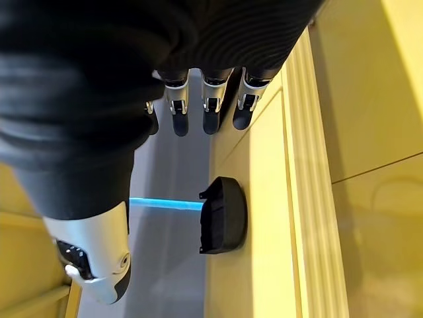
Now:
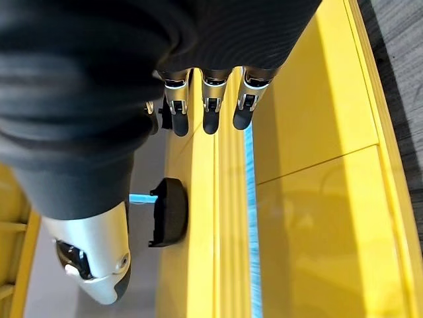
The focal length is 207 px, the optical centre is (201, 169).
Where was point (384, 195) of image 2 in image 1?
out of view
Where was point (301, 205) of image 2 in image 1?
[378, 210]
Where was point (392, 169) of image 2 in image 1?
out of view
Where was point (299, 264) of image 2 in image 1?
[376, 283]
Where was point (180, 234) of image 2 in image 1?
[239, 239]
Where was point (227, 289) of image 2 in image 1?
[318, 307]
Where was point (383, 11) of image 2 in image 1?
out of view
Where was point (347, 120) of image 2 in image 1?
out of view
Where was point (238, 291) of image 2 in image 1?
[332, 311]
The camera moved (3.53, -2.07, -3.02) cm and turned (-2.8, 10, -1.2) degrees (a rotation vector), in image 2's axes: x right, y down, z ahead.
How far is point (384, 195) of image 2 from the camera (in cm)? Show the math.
Same point in image 1: out of view, so can't triangulate
Depth by eye ≈ 37.0 cm
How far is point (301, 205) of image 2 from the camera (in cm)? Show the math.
Same point in image 1: (378, 210)
Lens distortion: small
With the camera's turn undone = (378, 210) rotated by (2.8, -10, 1.2) degrees = (321, 198)
Disparity in x = 321 - 301 = 20 px
Pixels from centre = 321 - 201 = 120 px
Depth = (focal length × move right - pixels from centre × move ahead) / disparity = (207 × 3.53 - 120 × (-3.02)) / 20 = (730.71 - (-362.4)) / 20 = 1093.11 / 20 = 54.7 cm
